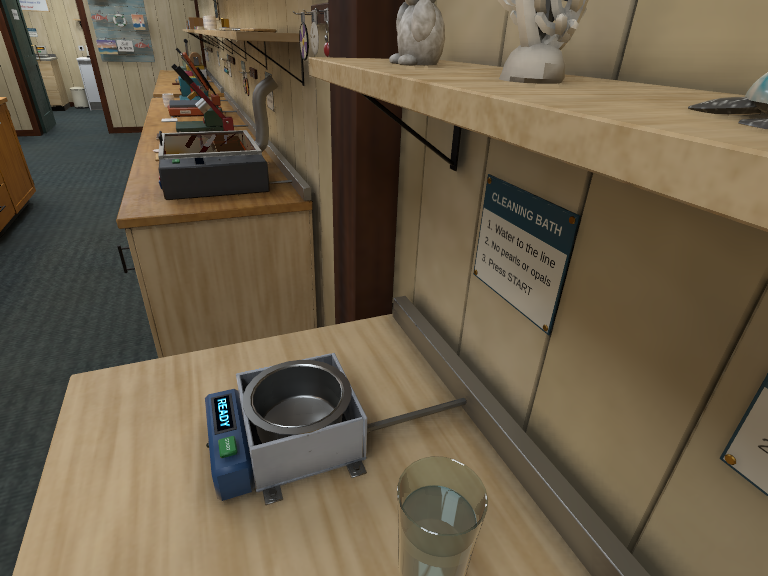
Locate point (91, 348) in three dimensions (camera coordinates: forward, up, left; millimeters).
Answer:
(2323, -311, 1503)

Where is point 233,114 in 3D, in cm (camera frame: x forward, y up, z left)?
(341.2, 130.9, 113.6)

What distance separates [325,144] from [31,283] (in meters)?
2.521

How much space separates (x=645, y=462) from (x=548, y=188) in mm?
336

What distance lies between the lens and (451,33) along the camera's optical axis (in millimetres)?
716

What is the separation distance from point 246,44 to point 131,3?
203.24 inches

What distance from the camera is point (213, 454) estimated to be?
23.56 inches

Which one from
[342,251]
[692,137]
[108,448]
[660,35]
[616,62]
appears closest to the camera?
[692,137]

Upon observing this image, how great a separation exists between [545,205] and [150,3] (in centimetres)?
793.9

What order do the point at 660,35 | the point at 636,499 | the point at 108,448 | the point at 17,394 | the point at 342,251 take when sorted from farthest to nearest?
the point at 17,394
the point at 342,251
the point at 108,448
the point at 636,499
the point at 660,35

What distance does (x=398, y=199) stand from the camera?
3.314 feet

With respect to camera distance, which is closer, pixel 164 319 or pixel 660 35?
pixel 660 35

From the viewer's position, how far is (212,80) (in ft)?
18.043

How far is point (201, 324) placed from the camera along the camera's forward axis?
1776 millimetres

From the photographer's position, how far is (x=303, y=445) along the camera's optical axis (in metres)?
0.607

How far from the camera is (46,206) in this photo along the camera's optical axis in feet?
13.477

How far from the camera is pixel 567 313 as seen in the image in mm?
575

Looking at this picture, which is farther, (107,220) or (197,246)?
(107,220)

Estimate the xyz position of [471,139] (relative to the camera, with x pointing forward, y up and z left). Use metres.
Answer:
(0.710, 0.233, -0.137)

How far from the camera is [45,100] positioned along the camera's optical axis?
280.25 inches

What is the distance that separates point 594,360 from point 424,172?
0.485 metres

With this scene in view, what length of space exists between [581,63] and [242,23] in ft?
9.535

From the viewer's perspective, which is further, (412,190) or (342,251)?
(342,251)
